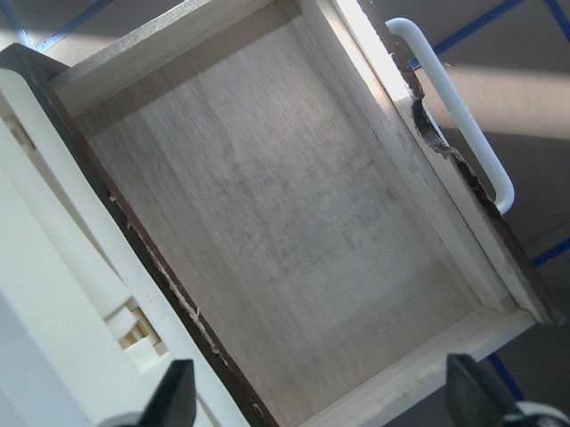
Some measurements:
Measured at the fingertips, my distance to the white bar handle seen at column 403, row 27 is 24.4 centimeters.
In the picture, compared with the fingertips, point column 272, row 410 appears lower.
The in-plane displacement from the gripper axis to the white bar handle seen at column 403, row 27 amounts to 6.9 centimeters right and 17.7 centimeters up.
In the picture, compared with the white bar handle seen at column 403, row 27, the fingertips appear lower.
